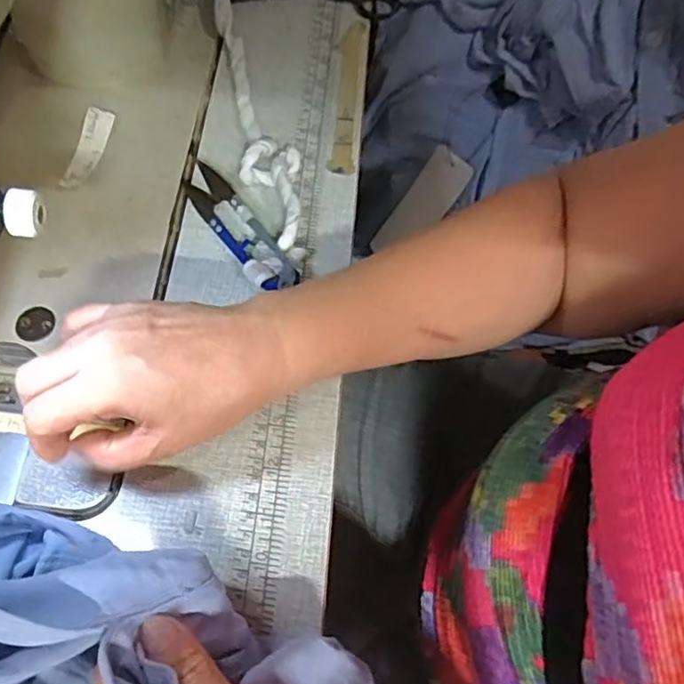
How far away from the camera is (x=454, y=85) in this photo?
59.9 cm

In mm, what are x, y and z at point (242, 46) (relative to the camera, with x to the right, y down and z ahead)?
(-80, -220, 475)

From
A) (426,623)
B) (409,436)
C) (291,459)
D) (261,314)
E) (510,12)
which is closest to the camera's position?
(261,314)

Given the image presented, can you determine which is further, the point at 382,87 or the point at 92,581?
the point at 382,87

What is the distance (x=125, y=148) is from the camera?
0.432 meters

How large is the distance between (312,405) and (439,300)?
0.088 metres

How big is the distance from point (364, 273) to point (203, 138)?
0.637 ft

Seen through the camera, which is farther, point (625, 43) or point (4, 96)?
point (625, 43)

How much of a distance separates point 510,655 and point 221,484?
0.573ft

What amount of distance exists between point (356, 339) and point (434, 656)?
0.251 metres

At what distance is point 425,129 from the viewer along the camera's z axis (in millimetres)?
614

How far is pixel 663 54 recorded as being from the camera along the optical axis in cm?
54.6

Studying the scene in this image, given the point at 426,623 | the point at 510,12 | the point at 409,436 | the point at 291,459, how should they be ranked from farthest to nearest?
the point at 510,12 → the point at 409,436 → the point at 426,623 → the point at 291,459

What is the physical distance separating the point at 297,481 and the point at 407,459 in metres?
0.215

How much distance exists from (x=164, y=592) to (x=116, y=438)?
76mm

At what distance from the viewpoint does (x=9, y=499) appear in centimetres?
30.1

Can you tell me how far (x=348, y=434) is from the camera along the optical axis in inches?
20.64

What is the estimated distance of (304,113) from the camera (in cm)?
46.2

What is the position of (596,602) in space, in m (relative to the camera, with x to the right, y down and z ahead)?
(0.108, 0.116, 0.286)

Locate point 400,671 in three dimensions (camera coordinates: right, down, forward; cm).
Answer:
(4.0, 24.8, 45.8)

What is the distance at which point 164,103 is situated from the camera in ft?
1.507

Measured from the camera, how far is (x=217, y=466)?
323 millimetres

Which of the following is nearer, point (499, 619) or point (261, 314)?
point (261, 314)
